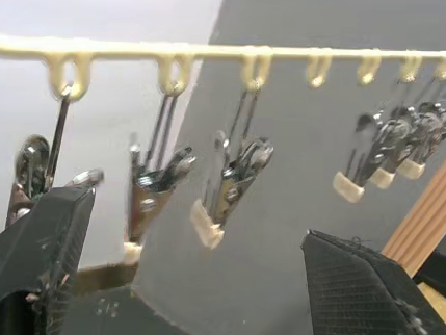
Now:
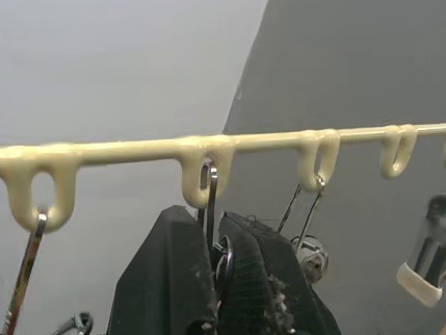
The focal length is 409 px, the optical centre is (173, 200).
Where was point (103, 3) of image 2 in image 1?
out of view
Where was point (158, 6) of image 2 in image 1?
out of view
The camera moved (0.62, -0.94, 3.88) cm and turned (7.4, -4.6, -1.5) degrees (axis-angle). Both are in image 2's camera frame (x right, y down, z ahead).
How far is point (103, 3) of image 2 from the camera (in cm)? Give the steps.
In image 1: out of view, so can't triangulate
Depth ≈ 60.3 cm
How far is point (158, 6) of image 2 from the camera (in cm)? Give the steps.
In image 1: out of view, so can't triangulate
Depth ≈ 65.2 cm
